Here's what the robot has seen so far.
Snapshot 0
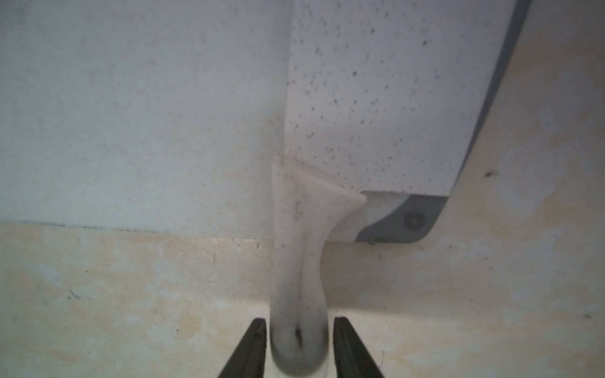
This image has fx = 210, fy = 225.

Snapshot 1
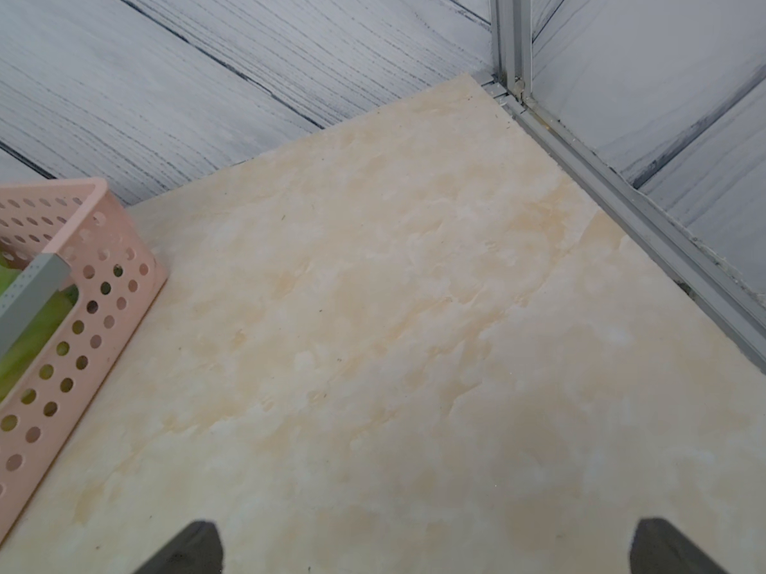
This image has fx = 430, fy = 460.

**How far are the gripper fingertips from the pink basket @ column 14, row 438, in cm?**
Something like 25.2 cm.

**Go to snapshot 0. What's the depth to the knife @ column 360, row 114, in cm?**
I'd estimate 7.0 cm.

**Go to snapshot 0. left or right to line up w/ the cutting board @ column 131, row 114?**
The answer is left.

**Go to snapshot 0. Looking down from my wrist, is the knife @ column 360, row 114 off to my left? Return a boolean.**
False

